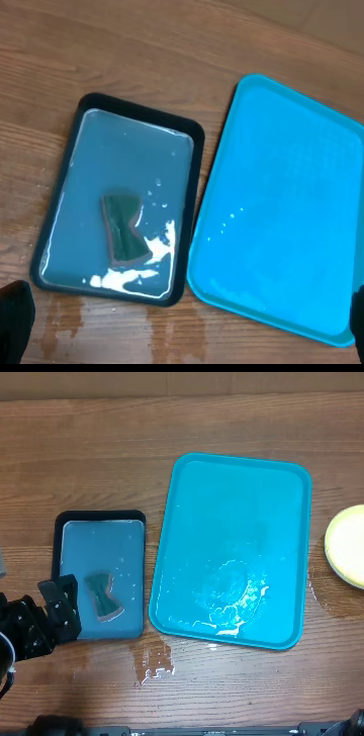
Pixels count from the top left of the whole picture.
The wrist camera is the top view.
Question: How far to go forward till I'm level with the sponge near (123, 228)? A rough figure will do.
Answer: 307 millimeters

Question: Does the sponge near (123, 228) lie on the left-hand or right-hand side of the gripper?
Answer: Left

